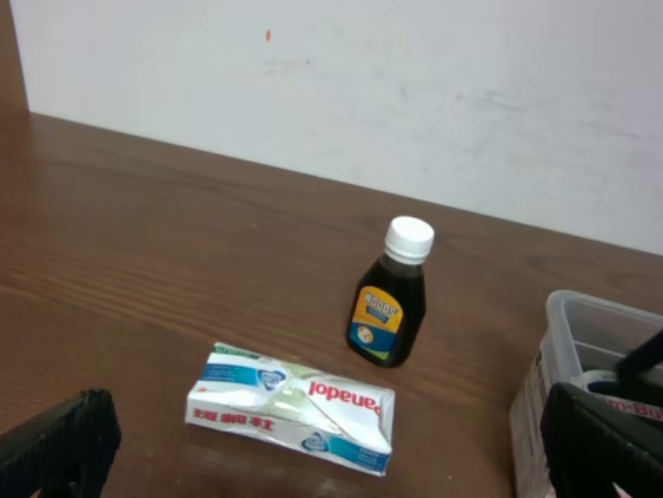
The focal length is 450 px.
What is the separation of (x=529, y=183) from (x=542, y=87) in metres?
0.118

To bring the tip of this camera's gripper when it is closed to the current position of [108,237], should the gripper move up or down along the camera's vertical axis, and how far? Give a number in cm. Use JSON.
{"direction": "up", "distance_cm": 4.5}

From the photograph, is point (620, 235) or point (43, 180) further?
point (620, 235)

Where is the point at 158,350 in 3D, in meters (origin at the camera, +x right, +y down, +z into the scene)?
(-0.125, 0.073, 0.319)

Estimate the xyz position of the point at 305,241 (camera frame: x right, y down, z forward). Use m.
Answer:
(-0.028, -0.008, 0.479)

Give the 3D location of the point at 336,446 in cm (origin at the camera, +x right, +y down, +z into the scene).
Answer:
(0.3, 11.2, 25.5)

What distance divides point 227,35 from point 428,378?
0.470m

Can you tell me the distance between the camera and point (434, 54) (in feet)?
1.723

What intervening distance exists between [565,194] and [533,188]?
0.131ft

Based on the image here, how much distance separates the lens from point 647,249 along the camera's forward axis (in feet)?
1.955

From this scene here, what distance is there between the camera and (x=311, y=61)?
55.4 cm

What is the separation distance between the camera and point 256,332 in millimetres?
351

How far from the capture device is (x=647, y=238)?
0.588m

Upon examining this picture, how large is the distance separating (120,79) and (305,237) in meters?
0.365

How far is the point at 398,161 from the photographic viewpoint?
597 mm

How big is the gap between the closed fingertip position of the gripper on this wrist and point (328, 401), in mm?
179

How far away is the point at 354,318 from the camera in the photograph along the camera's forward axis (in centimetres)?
33.8

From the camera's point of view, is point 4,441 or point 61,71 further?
point 61,71

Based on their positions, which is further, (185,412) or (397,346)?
(397,346)

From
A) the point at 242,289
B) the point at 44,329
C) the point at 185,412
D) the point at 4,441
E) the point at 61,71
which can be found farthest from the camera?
the point at 61,71

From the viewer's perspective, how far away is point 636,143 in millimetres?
534

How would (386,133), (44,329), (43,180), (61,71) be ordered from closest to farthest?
(44,329) < (43,180) < (386,133) < (61,71)

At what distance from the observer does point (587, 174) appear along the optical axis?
561mm

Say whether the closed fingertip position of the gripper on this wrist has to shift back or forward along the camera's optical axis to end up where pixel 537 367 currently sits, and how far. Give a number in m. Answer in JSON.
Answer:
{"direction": "forward", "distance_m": 0.175}

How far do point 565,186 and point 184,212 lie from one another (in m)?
0.467

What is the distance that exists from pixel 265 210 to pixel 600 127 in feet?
1.329

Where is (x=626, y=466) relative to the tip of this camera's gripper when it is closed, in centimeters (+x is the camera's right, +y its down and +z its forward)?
(4.4, -0.4, -3.3)
